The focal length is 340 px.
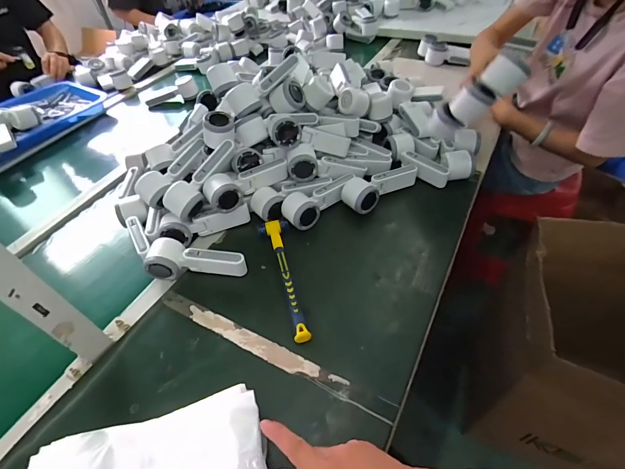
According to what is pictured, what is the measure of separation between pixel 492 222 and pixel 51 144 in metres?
1.65

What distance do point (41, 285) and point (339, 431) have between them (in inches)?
15.62

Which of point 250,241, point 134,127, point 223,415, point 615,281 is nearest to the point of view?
point 223,415

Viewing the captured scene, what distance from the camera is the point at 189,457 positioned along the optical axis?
0.37 metres

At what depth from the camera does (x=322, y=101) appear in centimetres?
73.1

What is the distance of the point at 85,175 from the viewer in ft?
3.47

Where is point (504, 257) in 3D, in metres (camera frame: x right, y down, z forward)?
(0.615, 0.073, 1.102)

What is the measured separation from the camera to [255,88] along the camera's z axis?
67.7 centimetres

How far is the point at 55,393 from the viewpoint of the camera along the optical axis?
0.48m

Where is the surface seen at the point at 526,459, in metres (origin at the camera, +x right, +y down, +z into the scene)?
(0.618, 0.649, 0.994)

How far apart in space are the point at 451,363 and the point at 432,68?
96.9cm

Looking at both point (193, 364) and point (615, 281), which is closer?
point (193, 364)

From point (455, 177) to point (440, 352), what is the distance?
2.498 feet

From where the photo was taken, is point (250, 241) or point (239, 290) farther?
point (250, 241)

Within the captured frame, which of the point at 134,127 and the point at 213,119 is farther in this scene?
the point at 134,127

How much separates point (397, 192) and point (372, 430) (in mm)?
458

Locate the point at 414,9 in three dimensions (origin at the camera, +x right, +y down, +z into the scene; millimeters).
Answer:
(397, -868, 1333)

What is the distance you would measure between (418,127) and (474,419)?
3.097 ft

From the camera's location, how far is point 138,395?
46.3 cm

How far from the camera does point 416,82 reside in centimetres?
88.6

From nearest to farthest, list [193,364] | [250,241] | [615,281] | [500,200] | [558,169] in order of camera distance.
[193,364] < [250,241] < [558,169] < [615,281] < [500,200]

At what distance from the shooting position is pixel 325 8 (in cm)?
130.6

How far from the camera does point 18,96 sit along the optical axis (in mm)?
1130
